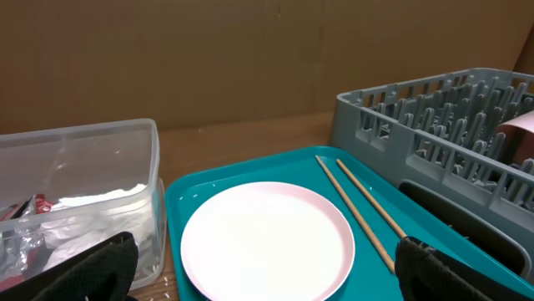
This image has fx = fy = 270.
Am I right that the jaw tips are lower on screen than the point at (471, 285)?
No.
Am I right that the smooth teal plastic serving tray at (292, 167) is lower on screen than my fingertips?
No.
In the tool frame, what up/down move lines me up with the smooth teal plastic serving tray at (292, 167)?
It's 0.151 metres down in the gripper's frame.
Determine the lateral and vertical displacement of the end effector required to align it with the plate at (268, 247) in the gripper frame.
You'd move 0.001 metres right and 0.157 metres down.
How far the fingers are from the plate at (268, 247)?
approx 0.220 metres
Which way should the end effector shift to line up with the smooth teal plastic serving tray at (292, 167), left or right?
Hmm, right.
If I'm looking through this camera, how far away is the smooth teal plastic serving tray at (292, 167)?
Roughly 0.451 metres from the viewpoint.
